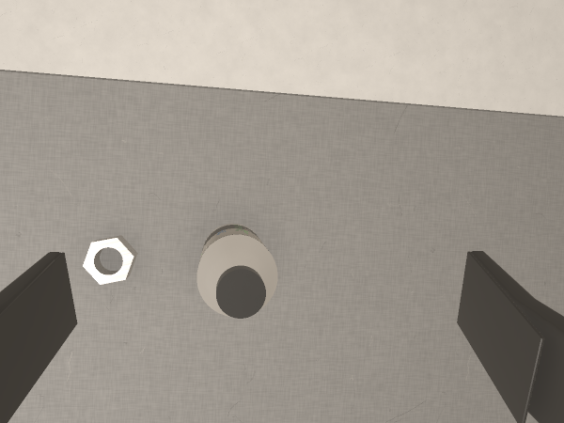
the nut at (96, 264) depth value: 42 centimeters
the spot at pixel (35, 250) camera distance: 42 centimeters
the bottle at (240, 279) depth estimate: 28 centimeters
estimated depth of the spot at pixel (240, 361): 46 centimeters
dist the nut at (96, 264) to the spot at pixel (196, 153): 13 centimeters
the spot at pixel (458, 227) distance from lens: 48 centimeters
